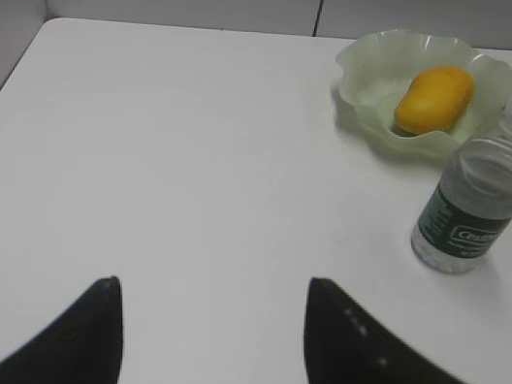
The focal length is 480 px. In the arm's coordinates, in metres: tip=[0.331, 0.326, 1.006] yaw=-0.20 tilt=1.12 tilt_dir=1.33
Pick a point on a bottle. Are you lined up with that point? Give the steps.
Bottle: at (467, 211)
Where the gripper would land if it went straight down: below the image
Error right in the image ≈ 0.214 m
Error up in the image ≈ 0.183 m
Image right, in the arm's axes = (cos(yaw), sin(yaw)) = (cos(-0.20), sin(-0.20)) = (0.980, -0.199)
Image up, in the arm's axes = (-sin(yaw), cos(yaw)) = (0.199, 0.980)
Move = error right · image right + error up · image up = 0.214 · (0.980, -0.199) + 0.183 · (0.199, 0.980) = (0.246, 0.137) m
New position = tip + move = (0.331, 0.326) + (0.246, 0.137) = (0.577, 0.463) m
Length of the move = √(0.246² + 0.137²) = 0.282 m
Lined up (within 0.02 m)? 0.282 ≥ 0.02, so no
